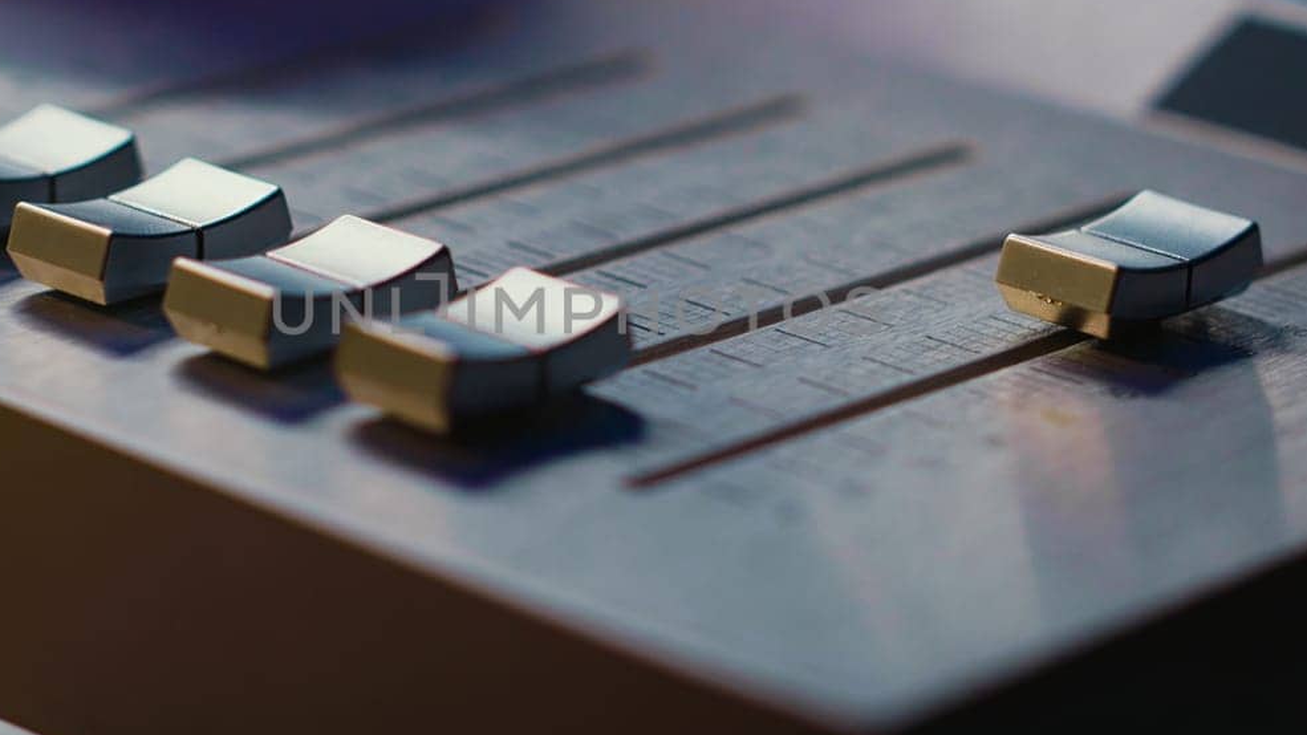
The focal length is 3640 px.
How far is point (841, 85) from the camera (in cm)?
36.7
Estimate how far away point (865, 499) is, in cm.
25.4
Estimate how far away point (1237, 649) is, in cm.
24.5
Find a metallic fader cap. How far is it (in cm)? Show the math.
Location: (484, 352)
Endpoints: (339, 381), (622, 325)
Size in the image = √((622 - 339)² + (381 - 325)²) = 288 px
True size ≈ 2.1 cm
Distance = focal length × true size / size in the image = 3640 × 2.1 / 288 = 26.5 cm
